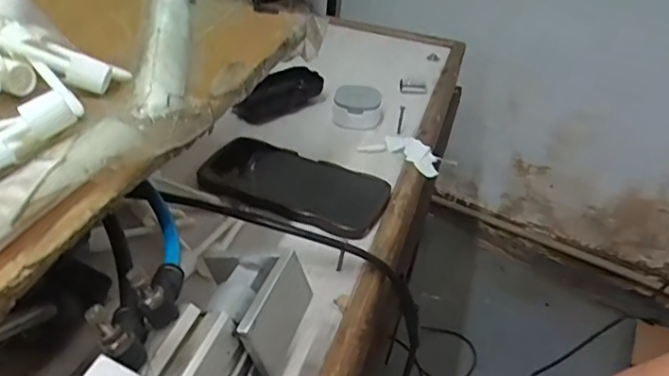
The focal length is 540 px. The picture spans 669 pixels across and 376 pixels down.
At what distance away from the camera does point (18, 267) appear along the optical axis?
0.216 metres

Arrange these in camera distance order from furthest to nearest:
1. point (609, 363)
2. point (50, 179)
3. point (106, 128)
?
1. point (609, 363)
2. point (106, 128)
3. point (50, 179)

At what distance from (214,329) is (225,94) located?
147mm

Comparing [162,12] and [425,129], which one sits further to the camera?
[425,129]

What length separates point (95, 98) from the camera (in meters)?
0.317

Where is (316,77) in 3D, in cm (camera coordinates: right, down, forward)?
(-2.2, -13.0, 64.0)

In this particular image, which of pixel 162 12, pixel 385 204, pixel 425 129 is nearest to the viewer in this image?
pixel 162 12

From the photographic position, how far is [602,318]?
4.121ft

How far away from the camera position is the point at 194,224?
1.484 feet

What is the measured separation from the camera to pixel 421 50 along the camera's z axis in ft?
2.653

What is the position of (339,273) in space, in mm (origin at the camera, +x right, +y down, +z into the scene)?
(4, 67, 423)

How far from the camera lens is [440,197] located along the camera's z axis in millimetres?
1633

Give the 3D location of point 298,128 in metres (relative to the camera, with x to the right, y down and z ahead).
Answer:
(-0.042, -0.070, 0.632)

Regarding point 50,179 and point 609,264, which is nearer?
point 50,179

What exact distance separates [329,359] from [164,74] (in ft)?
0.667

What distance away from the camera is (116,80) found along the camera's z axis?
0.328 meters

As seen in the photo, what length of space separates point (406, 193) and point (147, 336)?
29.2cm

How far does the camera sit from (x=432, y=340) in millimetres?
1327

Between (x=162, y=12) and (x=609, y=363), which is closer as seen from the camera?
(x=162, y=12)

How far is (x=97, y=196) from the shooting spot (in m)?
0.251

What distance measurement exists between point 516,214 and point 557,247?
0.139 metres

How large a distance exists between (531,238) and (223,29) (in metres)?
1.310

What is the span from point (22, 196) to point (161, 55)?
0.446 ft
